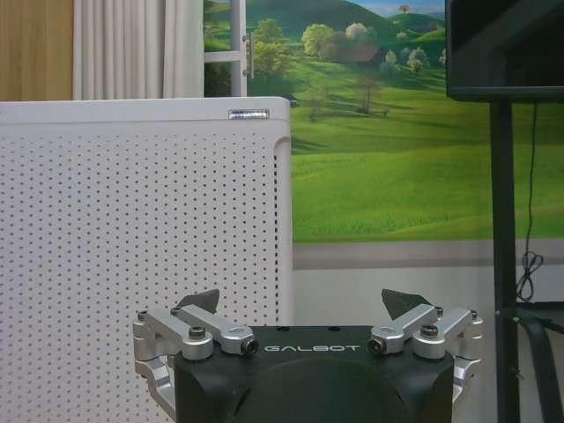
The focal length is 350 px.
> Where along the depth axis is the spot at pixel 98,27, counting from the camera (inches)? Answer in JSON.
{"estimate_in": 39.6}
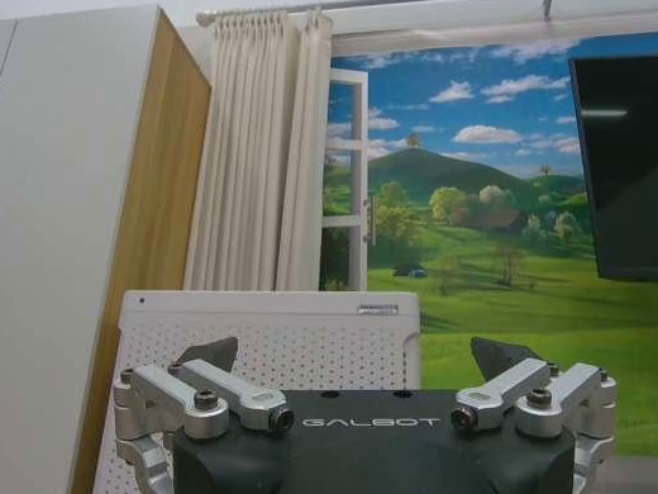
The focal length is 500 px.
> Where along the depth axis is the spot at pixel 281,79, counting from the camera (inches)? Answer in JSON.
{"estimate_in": 60.2}
